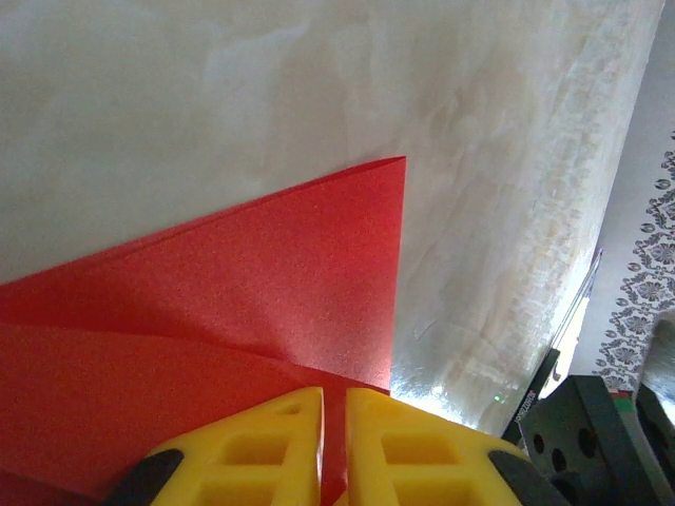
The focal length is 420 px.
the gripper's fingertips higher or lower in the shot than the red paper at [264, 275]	lower
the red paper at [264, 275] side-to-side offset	left 0.012 m
